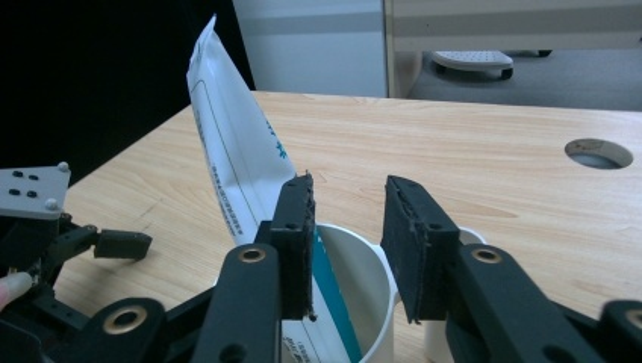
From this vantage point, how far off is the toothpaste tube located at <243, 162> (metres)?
I'd estimate 0.133 metres.
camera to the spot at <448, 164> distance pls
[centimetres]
Around 32.6 centimetres.
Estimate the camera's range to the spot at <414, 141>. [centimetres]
Its depth is about 36.6 centimetres.
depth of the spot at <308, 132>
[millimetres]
Roughly 421 millimetres from the viewpoint.
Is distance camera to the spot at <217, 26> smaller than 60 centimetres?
Nope
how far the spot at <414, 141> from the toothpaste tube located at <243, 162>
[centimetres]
It's about 27.2 centimetres.
